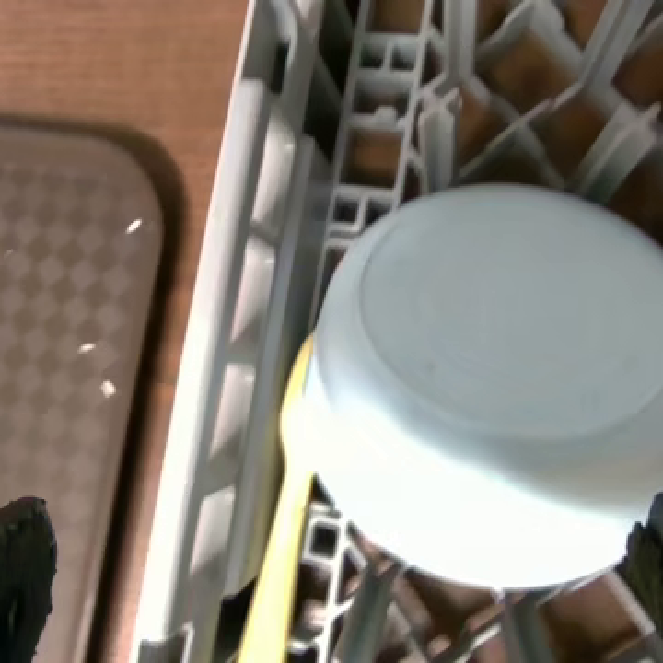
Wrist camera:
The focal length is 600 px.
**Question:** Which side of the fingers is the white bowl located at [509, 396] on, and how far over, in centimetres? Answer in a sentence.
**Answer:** The left-right offset of the white bowl located at [509, 396] with respect to the end effector is 3.9 cm to the right.

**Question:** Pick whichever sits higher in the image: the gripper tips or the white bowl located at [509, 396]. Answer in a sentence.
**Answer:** The white bowl located at [509, 396] is higher in the image.

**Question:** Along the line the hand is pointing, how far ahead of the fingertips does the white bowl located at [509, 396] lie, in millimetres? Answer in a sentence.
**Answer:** Counting only the direction the gripper points, the white bowl located at [509, 396] is ahead of the jaw tips by 45 mm.

